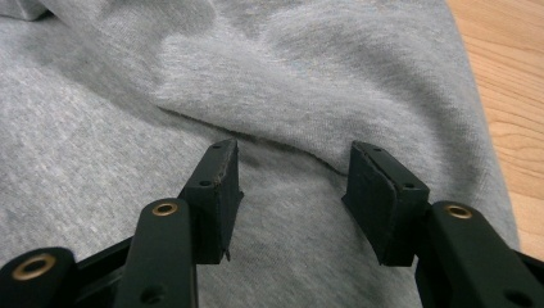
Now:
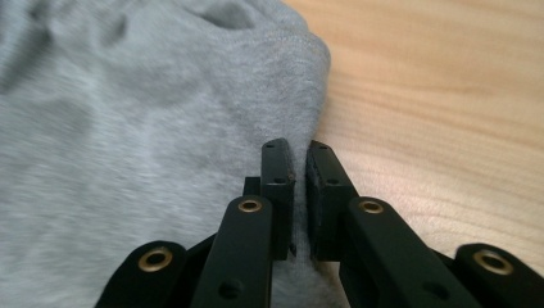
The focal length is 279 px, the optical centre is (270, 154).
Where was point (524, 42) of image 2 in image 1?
out of view
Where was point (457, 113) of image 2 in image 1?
[521, 63]
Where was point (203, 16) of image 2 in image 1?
out of view
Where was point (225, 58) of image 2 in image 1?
out of view
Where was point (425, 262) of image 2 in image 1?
on the gripper
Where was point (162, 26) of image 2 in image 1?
out of view
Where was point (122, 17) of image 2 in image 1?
out of view
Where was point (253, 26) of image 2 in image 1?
out of view
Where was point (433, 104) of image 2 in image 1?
[501, 54]
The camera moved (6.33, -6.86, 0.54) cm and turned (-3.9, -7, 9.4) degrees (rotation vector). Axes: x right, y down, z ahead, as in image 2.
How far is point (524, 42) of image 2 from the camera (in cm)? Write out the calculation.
Match in image 1: out of view, so can't triangulate
Depth by eye ≈ 14.4 cm
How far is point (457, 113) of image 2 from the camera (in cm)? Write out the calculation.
Match in image 1: (521, 63)
Lens distortion: small
With the camera's turn undone = (521, 63) rotated by (3.9, 7, -9.4) degrees = (577, -22)
Disparity in y = -22 − 113 = -135 px
Pixels from centre = -22 − 154 = -176 px
Depth = (focal length × move down − pixels from centre × move ahead) / disparity = (279 × (-6.86) − (-176) × 0.54) / (-135) = (-1913.94 − (-95.04)) / (-135) = -1818.9 / (-135) = 13.5 cm
